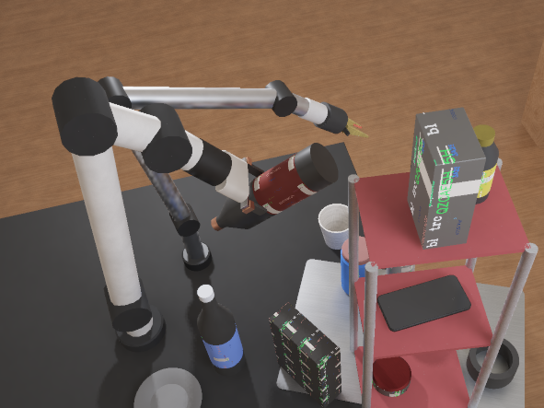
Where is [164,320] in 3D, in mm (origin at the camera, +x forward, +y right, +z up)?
(1517, -256, -276)

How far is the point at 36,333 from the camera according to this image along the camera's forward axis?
1.55 metres

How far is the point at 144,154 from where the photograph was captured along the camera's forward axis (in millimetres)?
1104

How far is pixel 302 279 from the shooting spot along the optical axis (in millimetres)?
1566

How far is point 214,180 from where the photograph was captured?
121.4 centimetres

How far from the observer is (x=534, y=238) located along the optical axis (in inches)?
96.44

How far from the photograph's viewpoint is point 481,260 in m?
2.41

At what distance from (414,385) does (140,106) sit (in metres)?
0.81

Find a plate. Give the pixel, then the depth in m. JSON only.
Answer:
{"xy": [167, 401], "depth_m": 1.402}

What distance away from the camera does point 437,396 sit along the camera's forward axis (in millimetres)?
1340

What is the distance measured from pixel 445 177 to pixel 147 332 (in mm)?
925

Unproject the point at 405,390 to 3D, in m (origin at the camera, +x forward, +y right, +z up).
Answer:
(1.345, 0.283, -0.397)

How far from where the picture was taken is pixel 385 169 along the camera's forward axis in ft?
9.03

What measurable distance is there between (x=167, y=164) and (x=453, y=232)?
52.6cm

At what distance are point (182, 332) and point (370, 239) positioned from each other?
73.9cm

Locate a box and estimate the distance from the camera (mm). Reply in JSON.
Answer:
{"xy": [306, 355], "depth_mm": 1215}
